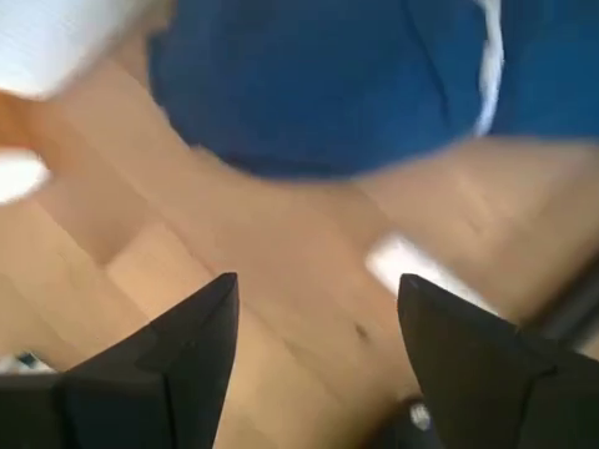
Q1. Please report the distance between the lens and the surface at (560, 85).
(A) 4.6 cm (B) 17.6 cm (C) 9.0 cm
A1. B

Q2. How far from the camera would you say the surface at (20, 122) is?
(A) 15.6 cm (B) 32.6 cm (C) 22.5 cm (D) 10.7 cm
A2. C

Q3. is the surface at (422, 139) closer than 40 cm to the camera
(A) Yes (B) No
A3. A

